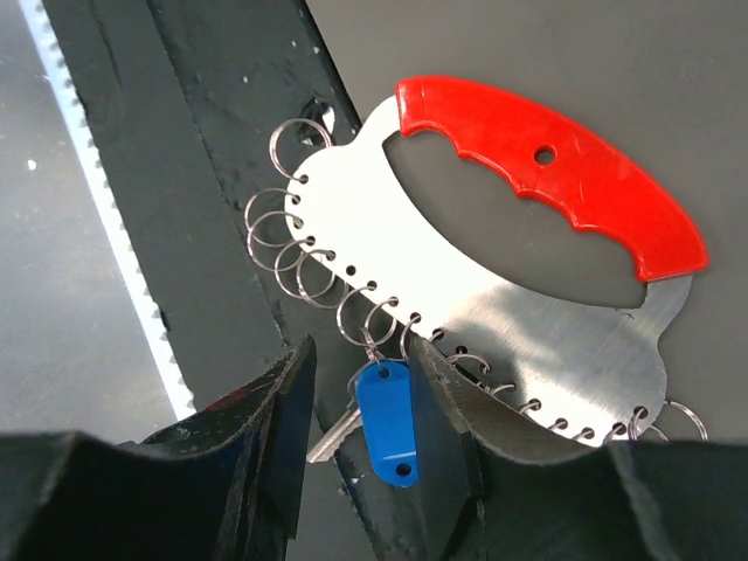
From the viewpoint of someone standing in front of the camera but facing away from the lens, on which side, left or right, does the blue key located at (388, 422) sit relative to the red handle?
left

If the blue key located at (388, 422) tows the red handle behind it, which way is the pair heading in the image, right or left?
left

If I push the steel plate located at (514, 317) from its left side, will it move away from the centre or toward the centre of the photo?
away from the centre

